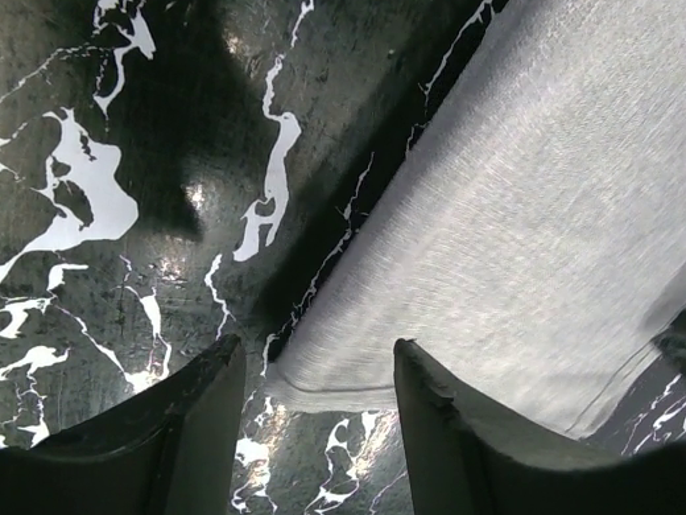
distance from camera to pixel <623, 147>	19.7 centimetres.
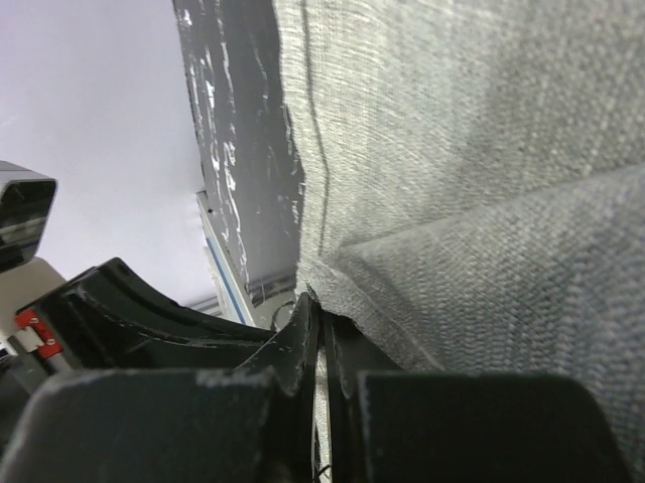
distance from camera to pixel <14, 313>	15.6 centimetres.
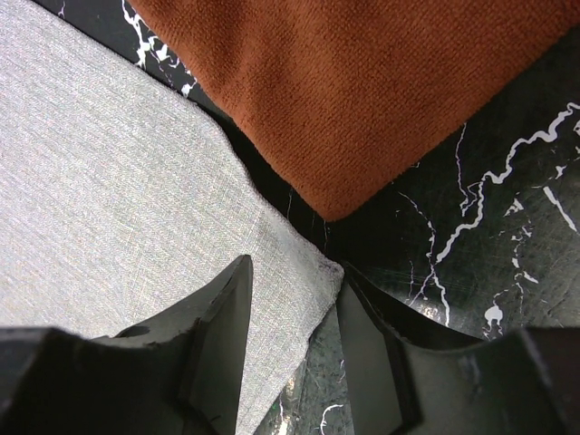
distance from camera to pixel <295, 256>	15.5 centimetres.
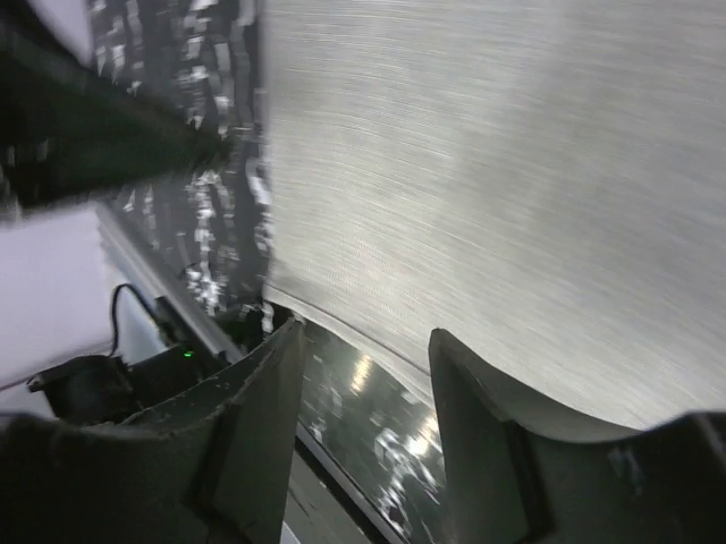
distance from camera to pixel <166, 413>	7.6 centimetres.
